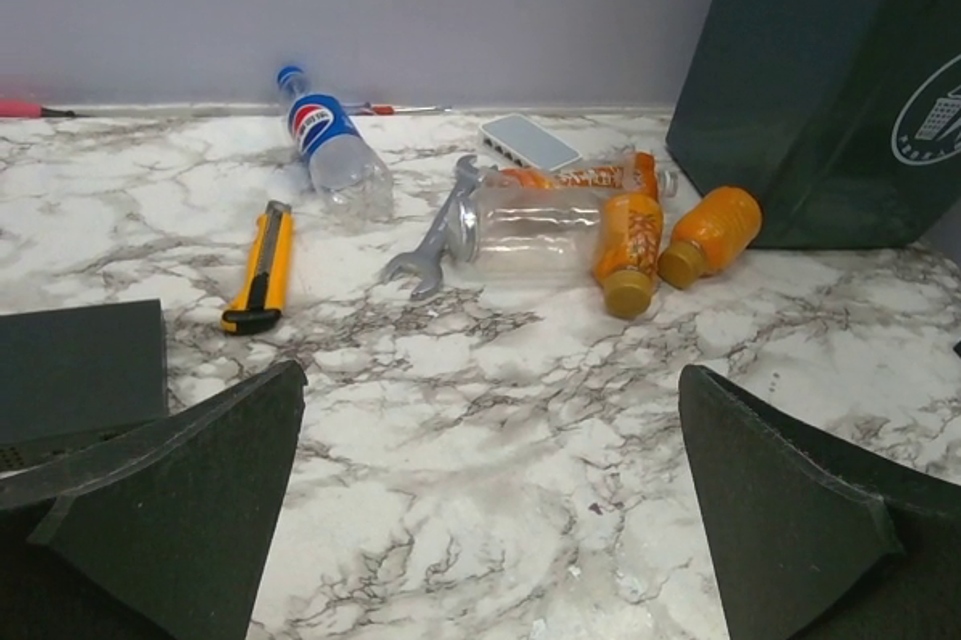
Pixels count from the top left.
Query: Looking through the camera, which side of the bottle located at (351, 179) does the cap located at (627, 287) sit on, left or right?
A. left B. right
Result: B
Query: To widen the gap between the cap located at (627, 287) and the bottle located at (351, 179) by moving only the bottle located at (351, 179), should it be shoved left or right in the image?
A. right B. left
Result: B
Query: In a top-to-bottom list of what's in the photo, would the bottle located at (351, 179) be placed after the cap located at (627, 287)?
A. no B. yes
Result: A
